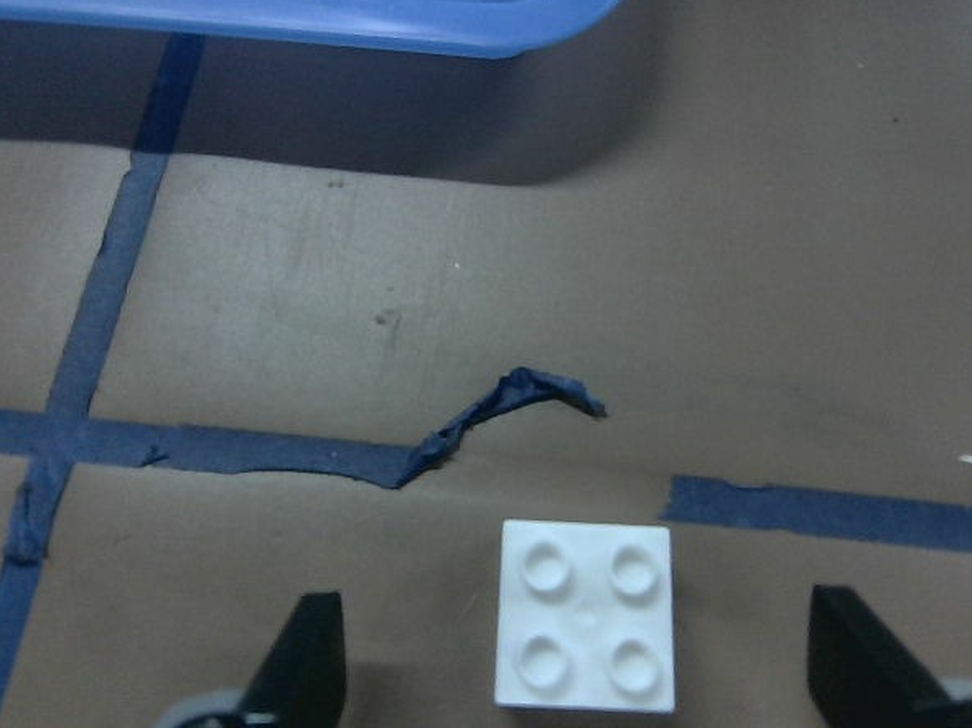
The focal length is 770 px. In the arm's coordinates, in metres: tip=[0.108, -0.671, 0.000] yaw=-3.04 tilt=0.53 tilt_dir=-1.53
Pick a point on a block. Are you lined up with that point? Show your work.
Block: at (585, 613)
Going straight down, the gripper lands at: (572, 608)
Error right in the picture ≈ 0.000 m
Error up in the picture ≈ -0.003 m
Picture right, in the arm's axes = (cos(yaw), sin(yaw)) = (cos(-3.04), sin(-3.04)) = (-0.995, -0.101)
Picture up, in the arm's axes = (-sin(yaw), cos(yaw)) = (0.101, -0.995)
Move = error right * picture right + error up * picture up = 0.000 * (-0.995, -0.101) + (-0.003) * (0.101, -0.995) = (0.000, 0.003) m
Goal = tip + move = (0.108, -0.671) + (0.000, 0.003) = (0.108, -0.668) m
Length of the move = sqrt(0.000^2 + 0.003^2) = 0.003 m
Lined up (within 0.02 m)? 0.003 < 0.02, so yes
